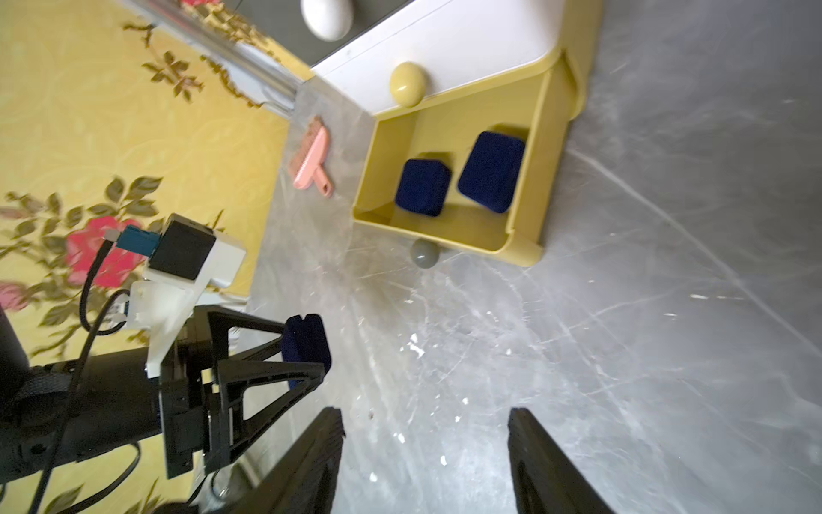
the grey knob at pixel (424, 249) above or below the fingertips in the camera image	above
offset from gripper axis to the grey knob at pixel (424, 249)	3 millimeters to the right, 28 millimeters down
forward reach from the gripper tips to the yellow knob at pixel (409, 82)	189 millimeters
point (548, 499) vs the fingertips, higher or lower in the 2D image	lower
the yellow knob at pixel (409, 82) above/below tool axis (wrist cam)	101 millimeters up
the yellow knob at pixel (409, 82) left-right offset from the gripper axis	10 millimeters to the left
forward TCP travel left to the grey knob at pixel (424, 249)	187 millimeters
